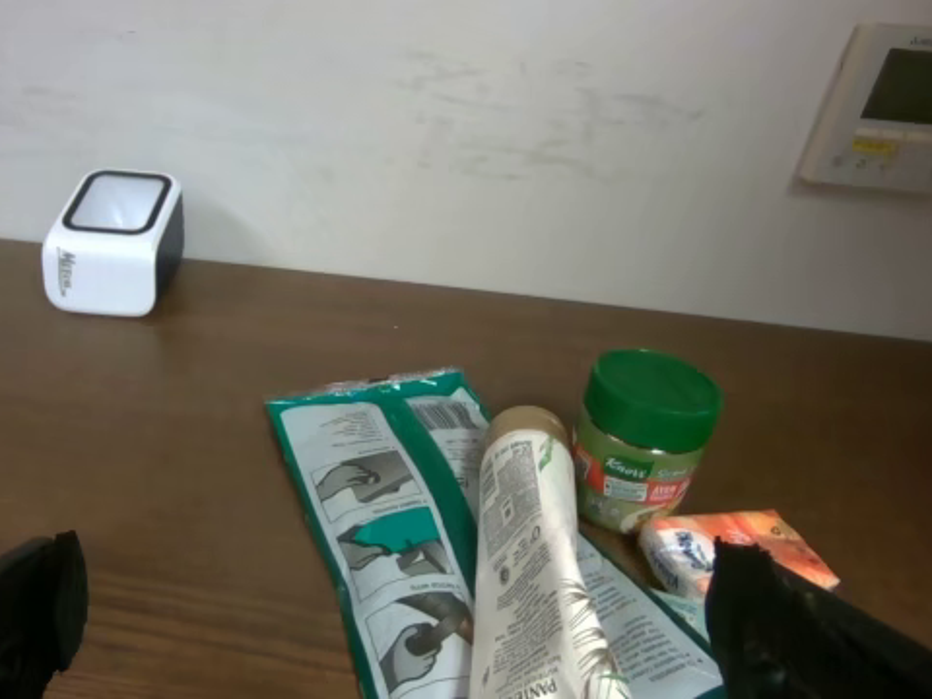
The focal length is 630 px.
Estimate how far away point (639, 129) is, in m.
0.541
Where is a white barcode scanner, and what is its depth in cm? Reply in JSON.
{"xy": [111, 251], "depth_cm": 49.1}
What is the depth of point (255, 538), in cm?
32.2
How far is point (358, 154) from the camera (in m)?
0.574
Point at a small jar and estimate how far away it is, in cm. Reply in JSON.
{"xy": [647, 420], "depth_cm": 30.8}
